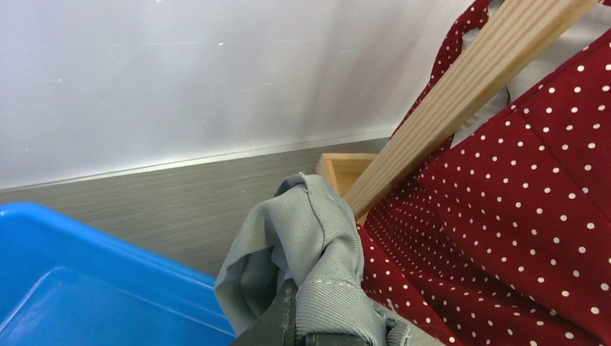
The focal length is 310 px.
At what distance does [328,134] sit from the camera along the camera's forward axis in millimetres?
601

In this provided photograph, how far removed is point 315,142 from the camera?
22.63 inches

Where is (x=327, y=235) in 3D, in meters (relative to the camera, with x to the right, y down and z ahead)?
(0.007, 0.018, 0.093)

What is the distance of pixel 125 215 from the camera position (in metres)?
0.441

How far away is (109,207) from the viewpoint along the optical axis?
1.445 ft

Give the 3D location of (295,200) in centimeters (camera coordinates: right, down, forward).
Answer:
(-0.3, 0.9, 10.8)

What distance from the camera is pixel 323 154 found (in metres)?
0.545

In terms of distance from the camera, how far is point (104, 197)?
17.53 inches

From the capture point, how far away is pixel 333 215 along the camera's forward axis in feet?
0.333

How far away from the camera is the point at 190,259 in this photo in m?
0.442

